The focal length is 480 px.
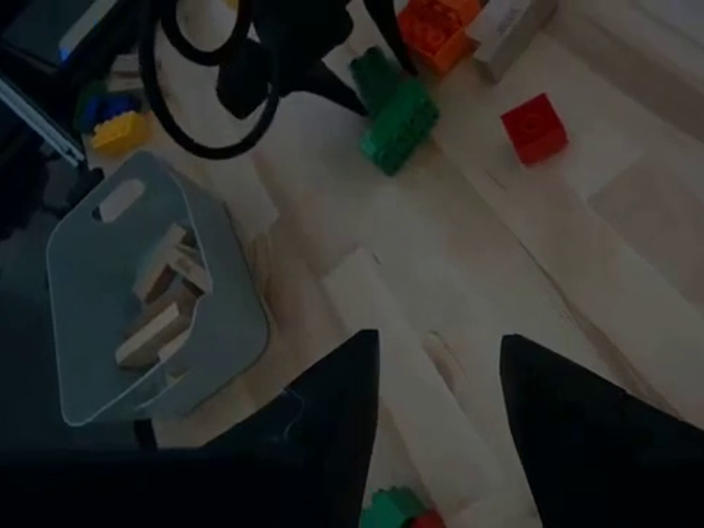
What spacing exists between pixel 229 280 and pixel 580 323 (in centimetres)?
25.2

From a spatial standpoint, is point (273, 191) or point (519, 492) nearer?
point (519, 492)

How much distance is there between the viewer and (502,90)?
0.340 metres

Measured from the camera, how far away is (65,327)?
0.406m

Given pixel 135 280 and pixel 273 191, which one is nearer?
pixel 273 191

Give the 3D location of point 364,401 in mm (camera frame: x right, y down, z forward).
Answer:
(2, 24, 83)

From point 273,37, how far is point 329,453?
29.0cm

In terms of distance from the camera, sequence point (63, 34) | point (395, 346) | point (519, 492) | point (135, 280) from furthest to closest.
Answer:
point (63, 34)
point (135, 280)
point (395, 346)
point (519, 492)

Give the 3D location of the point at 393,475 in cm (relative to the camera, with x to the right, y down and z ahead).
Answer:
(2.7, 13.3, 29.6)

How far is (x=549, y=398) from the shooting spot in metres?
0.076

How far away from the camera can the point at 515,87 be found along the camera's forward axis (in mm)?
335

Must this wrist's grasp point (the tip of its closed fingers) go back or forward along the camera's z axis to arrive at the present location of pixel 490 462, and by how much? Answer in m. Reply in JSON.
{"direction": "forward", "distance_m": 0.160}

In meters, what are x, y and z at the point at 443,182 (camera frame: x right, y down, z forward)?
(0.067, -0.059, 0.343)

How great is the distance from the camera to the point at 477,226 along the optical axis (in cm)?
31.8

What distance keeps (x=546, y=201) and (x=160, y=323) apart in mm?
307

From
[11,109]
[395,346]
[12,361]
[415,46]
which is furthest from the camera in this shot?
[12,361]

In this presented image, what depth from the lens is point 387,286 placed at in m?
0.341

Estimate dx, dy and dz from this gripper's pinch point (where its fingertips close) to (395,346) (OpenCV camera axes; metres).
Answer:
(0.008, 0.037, 0.216)

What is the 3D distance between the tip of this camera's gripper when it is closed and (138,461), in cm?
8.0

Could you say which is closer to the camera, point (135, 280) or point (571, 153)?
point (571, 153)

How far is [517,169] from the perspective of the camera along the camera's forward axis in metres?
0.315

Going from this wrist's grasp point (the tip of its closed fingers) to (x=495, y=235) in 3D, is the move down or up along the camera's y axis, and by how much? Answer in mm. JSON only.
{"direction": "up", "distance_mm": 38}

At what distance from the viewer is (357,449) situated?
0.080 meters

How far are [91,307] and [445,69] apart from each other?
1.187 feet

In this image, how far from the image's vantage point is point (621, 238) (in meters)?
0.266

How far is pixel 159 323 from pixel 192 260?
2.25 inches

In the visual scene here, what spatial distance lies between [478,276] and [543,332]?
0.055m
